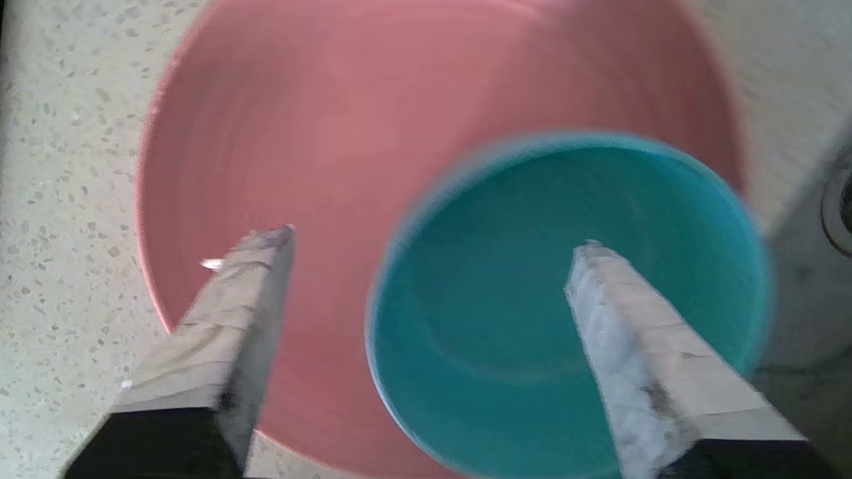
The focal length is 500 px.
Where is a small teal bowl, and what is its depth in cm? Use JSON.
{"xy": [506, 328], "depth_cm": 19.7}
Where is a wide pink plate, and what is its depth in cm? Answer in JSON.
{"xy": [321, 143], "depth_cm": 17.5}
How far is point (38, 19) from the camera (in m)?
0.167
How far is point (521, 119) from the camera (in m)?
0.179
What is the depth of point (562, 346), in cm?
19.8
